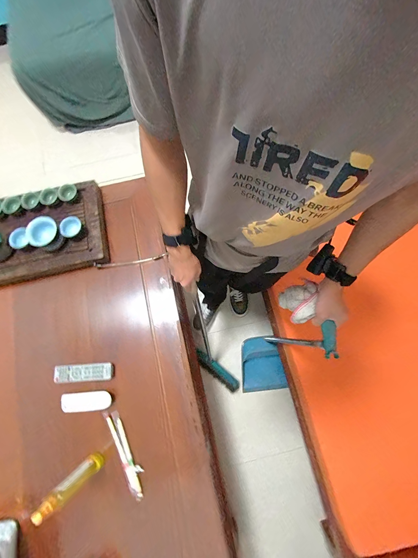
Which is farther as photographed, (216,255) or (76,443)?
(76,443)

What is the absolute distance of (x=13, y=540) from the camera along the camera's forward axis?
0.570 metres

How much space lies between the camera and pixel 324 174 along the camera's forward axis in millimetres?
226

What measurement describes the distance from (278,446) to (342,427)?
0.336m

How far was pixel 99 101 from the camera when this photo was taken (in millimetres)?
1495

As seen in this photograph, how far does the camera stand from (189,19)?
167 millimetres

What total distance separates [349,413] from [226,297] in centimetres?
74.4

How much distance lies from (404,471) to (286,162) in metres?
1.185

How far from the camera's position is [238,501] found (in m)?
1.045

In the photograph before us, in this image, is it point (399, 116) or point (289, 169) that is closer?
point (399, 116)

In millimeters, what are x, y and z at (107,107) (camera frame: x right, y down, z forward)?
(-657, -1114, 1543)

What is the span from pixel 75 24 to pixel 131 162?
0.648m

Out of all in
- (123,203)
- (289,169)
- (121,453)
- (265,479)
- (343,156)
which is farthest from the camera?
(265,479)

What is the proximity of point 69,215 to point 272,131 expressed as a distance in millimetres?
785

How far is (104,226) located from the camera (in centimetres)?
80.0

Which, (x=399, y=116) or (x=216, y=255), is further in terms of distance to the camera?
(x=216, y=255)

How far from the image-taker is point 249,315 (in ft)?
4.046

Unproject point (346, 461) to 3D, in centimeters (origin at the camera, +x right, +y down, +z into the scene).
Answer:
(51.6, 68.6, 88.4)

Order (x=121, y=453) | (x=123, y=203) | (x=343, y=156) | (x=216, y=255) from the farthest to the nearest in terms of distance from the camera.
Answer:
(x=123, y=203) > (x=121, y=453) > (x=216, y=255) > (x=343, y=156)

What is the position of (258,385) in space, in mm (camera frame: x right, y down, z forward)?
(236, 510, 1132)

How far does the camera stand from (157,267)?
856 mm

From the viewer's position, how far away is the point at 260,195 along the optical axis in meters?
0.286

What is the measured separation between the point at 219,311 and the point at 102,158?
1.303m
